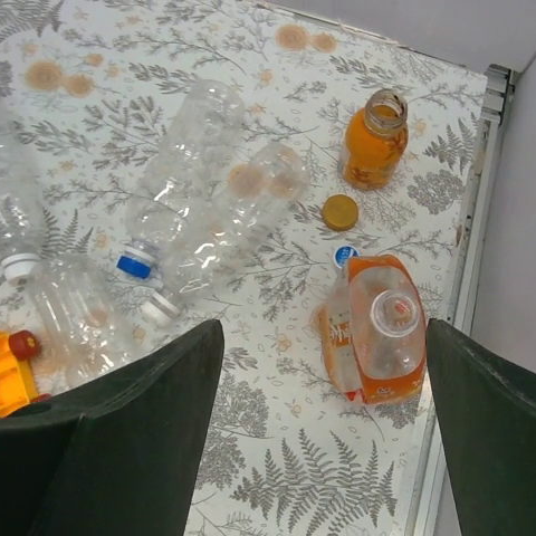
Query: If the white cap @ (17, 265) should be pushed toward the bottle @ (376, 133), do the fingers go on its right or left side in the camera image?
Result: left
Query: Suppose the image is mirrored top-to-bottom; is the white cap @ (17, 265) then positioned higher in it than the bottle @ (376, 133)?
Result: yes
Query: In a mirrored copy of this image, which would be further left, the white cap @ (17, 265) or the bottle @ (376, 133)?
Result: the bottle
